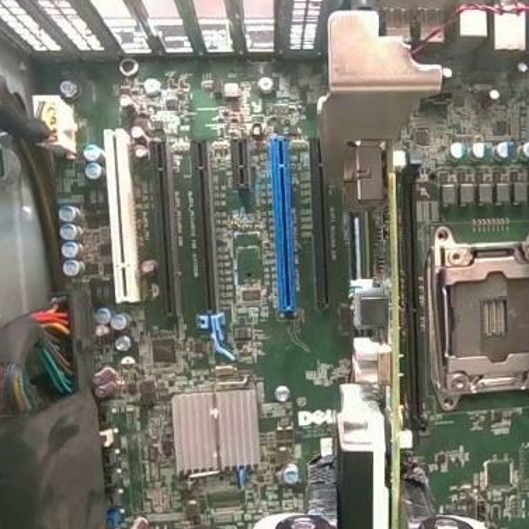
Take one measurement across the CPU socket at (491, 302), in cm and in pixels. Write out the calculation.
Actual size ≈ 8.4 cm
Edges: (490, 243), (494, 392)
Size in the image = √((494 - 490)² + (392 - 243)²) = 149 px
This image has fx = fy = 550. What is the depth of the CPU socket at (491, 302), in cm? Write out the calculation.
Distance from the camera = focal length · actual size / size in the image = 550 · 8.4 / 149 = 31.0 cm
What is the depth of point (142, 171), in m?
0.29
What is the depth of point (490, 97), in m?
0.30
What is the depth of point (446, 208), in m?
0.31
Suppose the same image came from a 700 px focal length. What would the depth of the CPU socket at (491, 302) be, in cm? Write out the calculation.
Distance from the camera = focal length · actual size / size in the image = 700 · 8.4 / 149 = 39.5 cm
